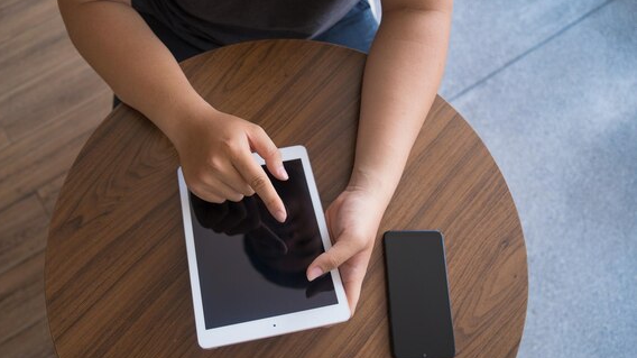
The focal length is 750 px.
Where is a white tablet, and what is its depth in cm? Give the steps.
Location: (259, 260)
Opposite edges: (246, 339), (282, 148)
Apparent size = √((282 − 246)² + (339 − 148)²) = 194 px
Actual size ≈ 23.0 cm
Depth = focal length × actual size ÷ apparent size = 750 × 23.0 ÷ 194 = 88.9 cm
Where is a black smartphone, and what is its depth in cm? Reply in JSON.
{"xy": [418, 296], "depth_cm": 89.8}
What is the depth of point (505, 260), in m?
0.921
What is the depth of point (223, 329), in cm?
85.3
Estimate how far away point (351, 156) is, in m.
0.969
